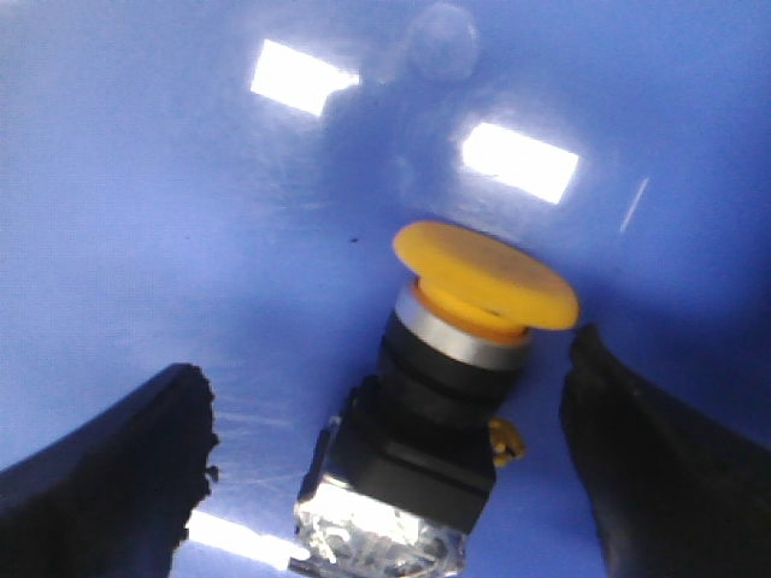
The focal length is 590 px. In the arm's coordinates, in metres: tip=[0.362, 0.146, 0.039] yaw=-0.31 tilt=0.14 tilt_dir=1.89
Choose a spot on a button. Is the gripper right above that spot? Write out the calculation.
Button: at (452, 385)
Where the gripper would land: (385, 421)
Offset right in the image: about 0.012 m
Offset up in the image: about 0.010 m
Image right, in the arm's axes = (cos(yaw), sin(yaw)) = (cos(-0.31), sin(-0.31)) = (0.952, -0.305)
Image up, in the arm's axes = (-sin(yaw), cos(yaw)) = (0.305, 0.952)
Move = offset right * image right + offset up * image up = 0.012 * (0.952, -0.305) + 0.010 * (0.305, 0.952) = (0.014, 0.006) m
Target = tip + move = (0.362, 0.146) + (0.014, 0.006) = (0.376, 0.152) m
Length of the move = sqrt(0.014^2 + 0.006^2) = 0.015 m
Lined up (within 0.02 m)? 0.015 < 0.02, so yes
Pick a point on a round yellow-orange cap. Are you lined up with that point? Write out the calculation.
Round yellow-orange cap: at (482, 275)
Where the gripper would land: (385, 421)
Offset right in the image: about 0.017 m
Offset up in the image: about 0.032 m
Image right, in the arm's axes = (cos(yaw), sin(yaw)) = (cos(-0.31), sin(-0.31)) = (0.952, -0.305)
Image up, in the arm's axes = (-sin(yaw), cos(yaw)) = (0.305, 0.952)
Move = offset right * image right + offset up * image up = 0.017 * (0.952, -0.305) + 0.032 * (0.305, 0.952) = (0.026, 0.025) m
Target = tip + move = (0.362, 0.146) + (0.026, 0.025) = (0.388, 0.171) m
Length of the move = sqrt(0.026^2 + 0.025^2) = 0.036 m
Lined up (within 0.02 m)? 0.036 >= 0.02, so no
